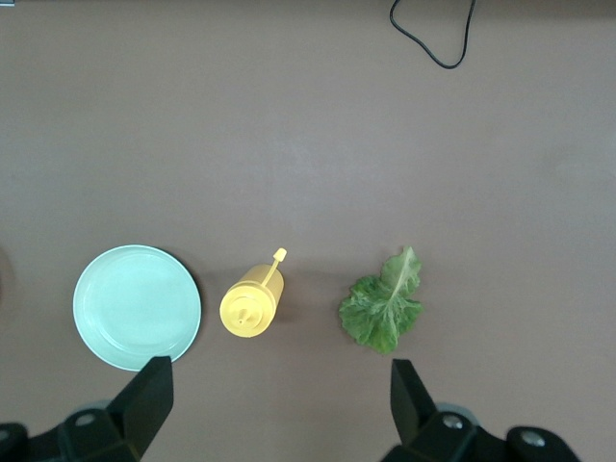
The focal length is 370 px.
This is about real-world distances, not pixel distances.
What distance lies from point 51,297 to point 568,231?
83.3 centimetres

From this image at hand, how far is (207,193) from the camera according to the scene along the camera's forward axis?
1.914 ft

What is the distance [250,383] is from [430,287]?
1.080 ft

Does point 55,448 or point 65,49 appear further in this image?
point 65,49

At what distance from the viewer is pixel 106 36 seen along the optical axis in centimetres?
56.8

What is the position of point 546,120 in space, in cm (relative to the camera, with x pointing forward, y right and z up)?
(57.2, 36.6, 17.4)

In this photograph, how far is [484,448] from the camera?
9.9 cm

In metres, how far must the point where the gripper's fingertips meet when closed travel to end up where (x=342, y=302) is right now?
0.433

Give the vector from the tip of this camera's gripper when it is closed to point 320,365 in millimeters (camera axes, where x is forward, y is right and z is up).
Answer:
(437, 26, -155)

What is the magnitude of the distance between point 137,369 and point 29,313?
0.204 meters

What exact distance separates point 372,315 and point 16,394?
59.6cm

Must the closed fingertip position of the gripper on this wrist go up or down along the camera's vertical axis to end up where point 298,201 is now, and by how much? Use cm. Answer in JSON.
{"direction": "up", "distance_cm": 10.8}

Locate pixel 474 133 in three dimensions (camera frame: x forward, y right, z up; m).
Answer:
(0.574, 0.254, 0.154)

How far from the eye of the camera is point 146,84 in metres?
0.573

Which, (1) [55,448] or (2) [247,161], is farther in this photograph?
(2) [247,161]

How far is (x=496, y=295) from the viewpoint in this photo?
592mm

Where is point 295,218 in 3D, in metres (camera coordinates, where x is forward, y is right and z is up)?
(0.585, -0.024, 0.021)

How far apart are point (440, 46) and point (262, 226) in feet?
1.277

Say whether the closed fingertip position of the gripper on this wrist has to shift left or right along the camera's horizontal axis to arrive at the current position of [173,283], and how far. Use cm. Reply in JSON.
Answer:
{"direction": "left", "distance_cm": 20.4}

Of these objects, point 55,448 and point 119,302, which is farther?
point 119,302

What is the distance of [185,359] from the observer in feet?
1.973

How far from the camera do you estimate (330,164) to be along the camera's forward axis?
0.579 m

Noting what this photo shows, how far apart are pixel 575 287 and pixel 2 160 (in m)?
0.931

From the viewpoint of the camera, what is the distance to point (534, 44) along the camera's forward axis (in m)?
0.565

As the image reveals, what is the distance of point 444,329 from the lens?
0.596m
